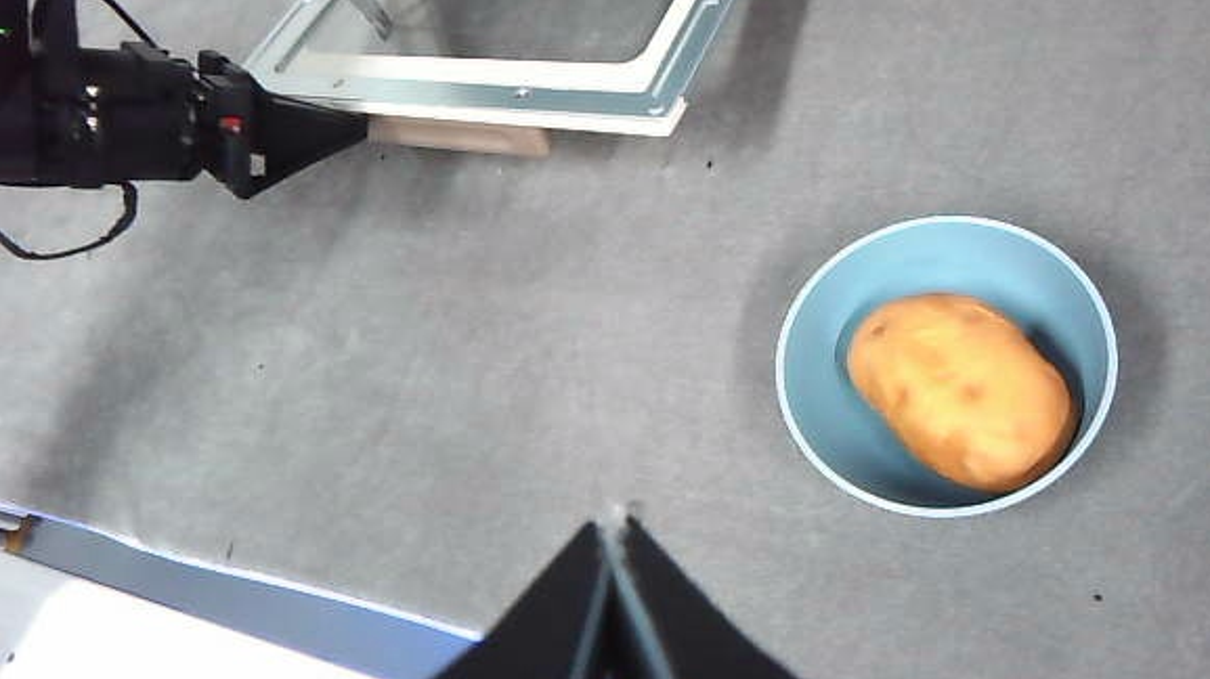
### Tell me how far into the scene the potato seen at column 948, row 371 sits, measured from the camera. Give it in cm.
Estimated at 34.8 centimeters.

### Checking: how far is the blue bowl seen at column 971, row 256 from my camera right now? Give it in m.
Roughly 0.384 meters.

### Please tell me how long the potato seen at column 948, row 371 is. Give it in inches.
Approximately 3.4 inches.

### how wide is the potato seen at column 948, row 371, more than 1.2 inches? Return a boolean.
True

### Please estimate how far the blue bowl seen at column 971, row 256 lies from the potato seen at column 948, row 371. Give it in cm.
6.3 centimeters

